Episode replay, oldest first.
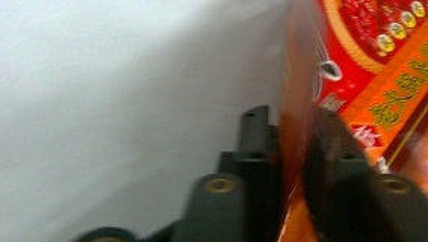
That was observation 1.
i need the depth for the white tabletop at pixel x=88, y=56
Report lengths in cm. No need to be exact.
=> 12
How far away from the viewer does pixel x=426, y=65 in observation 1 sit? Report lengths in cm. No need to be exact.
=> 11
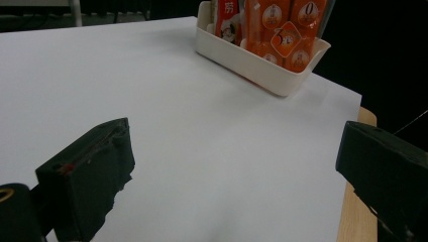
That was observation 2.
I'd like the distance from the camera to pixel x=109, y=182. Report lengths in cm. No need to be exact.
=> 7
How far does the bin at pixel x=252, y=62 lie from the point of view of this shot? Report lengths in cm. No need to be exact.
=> 38
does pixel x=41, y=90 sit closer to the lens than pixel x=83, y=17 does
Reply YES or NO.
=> YES
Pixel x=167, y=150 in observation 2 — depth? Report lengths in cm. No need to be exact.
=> 23
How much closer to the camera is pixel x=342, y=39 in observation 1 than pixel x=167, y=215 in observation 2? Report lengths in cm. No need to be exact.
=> 6
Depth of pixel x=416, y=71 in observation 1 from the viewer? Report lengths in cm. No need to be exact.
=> 11
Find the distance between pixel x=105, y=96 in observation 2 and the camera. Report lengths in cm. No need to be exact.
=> 27
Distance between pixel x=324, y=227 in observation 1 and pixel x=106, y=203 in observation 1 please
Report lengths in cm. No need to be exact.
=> 6
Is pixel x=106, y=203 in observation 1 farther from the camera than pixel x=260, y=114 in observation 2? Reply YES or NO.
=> NO
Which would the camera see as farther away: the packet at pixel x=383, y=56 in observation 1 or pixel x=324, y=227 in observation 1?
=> packet at pixel x=383, y=56 in observation 1
